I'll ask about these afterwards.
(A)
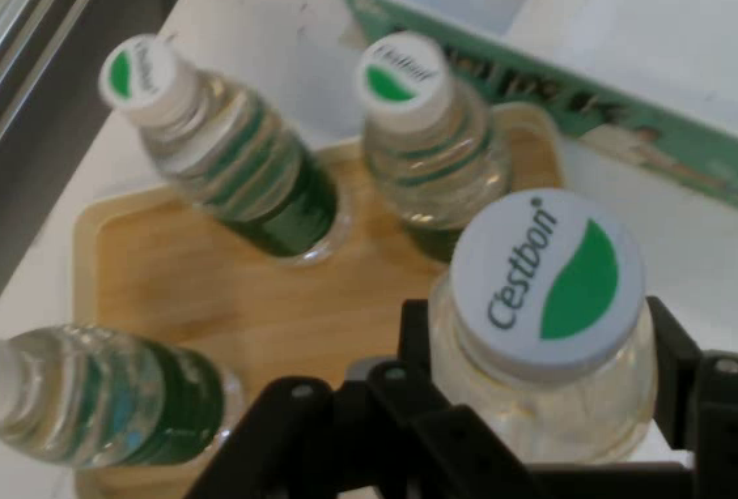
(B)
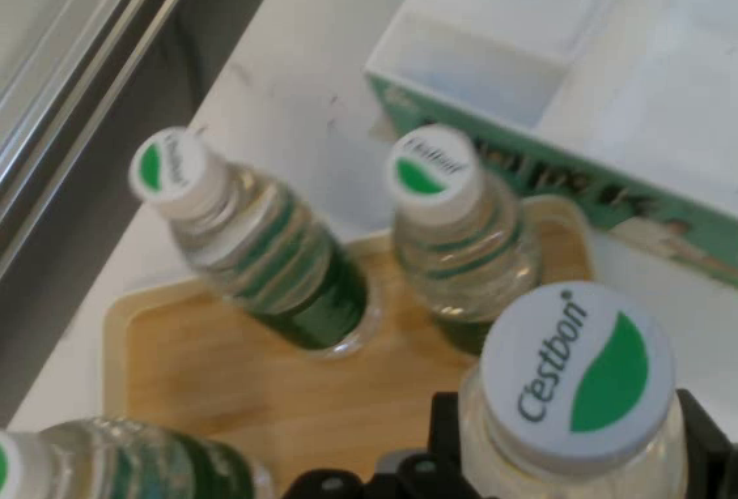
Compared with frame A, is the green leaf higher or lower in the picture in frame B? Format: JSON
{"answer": "lower"}

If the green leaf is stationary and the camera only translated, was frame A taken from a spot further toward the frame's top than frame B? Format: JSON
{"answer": "no"}

